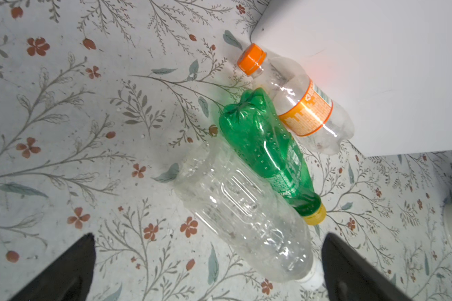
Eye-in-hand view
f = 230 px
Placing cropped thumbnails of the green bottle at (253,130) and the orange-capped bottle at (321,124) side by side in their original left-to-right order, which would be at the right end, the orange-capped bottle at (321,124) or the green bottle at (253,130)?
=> the orange-capped bottle
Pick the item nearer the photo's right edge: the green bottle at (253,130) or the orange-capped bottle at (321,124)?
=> the orange-capped bottle
